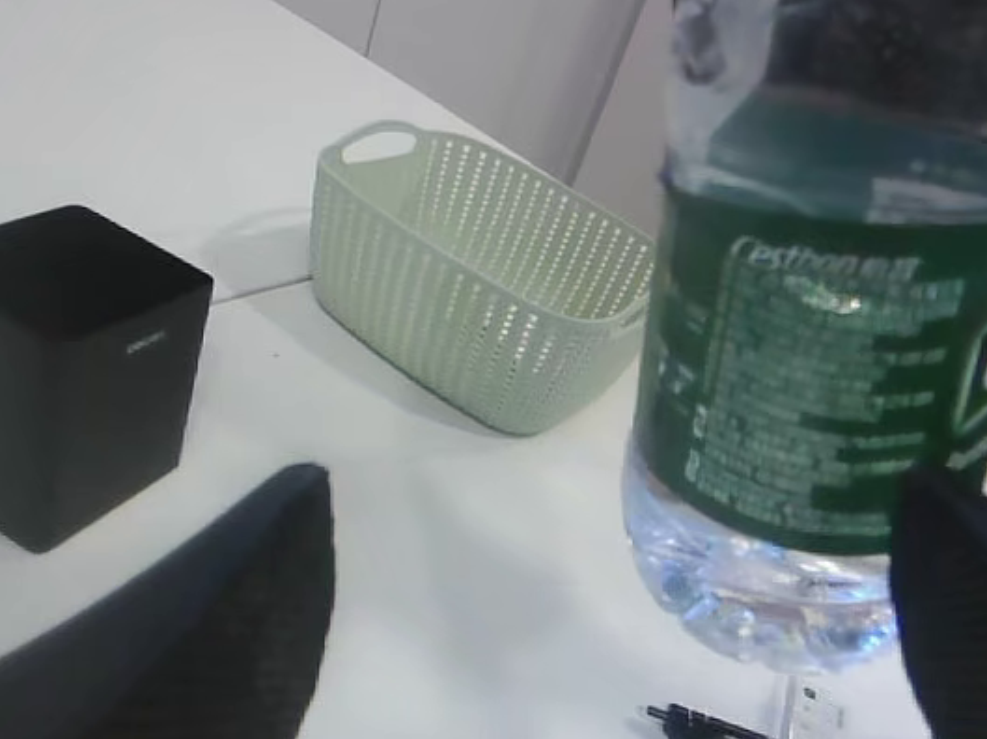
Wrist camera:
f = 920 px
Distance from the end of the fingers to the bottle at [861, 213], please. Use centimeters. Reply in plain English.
That's about 5.3 centimeters.
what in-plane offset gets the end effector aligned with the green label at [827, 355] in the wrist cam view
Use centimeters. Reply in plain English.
2.4 centimeters to the right and 2.9 centimeters up should do it.
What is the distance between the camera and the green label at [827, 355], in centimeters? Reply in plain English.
Its depth is about 10.3 centimeters.
